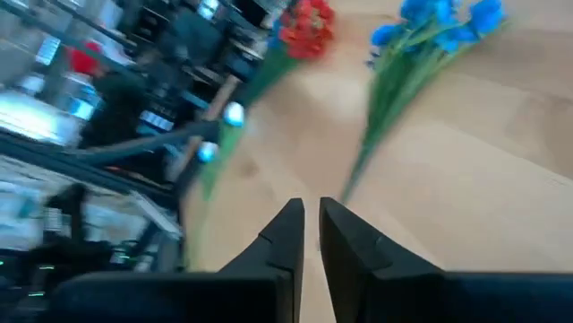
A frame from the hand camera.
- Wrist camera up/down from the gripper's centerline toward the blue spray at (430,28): up
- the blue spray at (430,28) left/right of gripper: right
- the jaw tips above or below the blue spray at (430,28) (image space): below
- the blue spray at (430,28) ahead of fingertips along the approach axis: 19 centimetres
